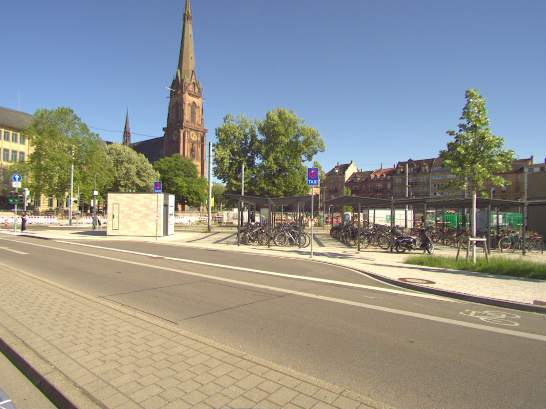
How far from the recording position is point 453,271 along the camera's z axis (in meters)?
10.4

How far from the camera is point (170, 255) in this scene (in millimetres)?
12769

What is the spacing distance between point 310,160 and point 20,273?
57.0 m

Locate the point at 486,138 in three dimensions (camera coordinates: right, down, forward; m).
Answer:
(6.70, -2.01, 11.30)

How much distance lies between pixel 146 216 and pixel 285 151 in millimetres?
44191

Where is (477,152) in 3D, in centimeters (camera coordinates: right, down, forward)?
(657, -162, 1152)

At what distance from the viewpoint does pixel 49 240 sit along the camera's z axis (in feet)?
62.1

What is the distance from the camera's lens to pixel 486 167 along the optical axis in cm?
1118

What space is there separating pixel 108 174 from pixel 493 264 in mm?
65637

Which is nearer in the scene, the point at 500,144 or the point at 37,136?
the point at 500,144

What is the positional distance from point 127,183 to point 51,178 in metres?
14.7

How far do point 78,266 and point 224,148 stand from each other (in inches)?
2388

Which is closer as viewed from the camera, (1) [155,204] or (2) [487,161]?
(2) [487,161]

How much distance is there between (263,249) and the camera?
16093mm

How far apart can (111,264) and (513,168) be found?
1282cm

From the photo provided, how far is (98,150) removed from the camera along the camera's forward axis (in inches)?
2432

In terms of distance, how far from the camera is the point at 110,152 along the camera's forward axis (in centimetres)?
6934

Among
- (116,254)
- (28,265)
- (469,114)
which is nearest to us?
(28,265)

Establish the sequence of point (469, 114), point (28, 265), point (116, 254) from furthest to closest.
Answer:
point (116, 254) > point (469, 114) > point (28, 265)

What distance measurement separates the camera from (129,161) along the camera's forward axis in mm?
72003

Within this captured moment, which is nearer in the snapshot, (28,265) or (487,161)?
(28,265)

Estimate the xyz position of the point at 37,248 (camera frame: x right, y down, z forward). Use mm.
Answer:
(-10292, 1894, 14086)

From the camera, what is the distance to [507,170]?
11239 mm
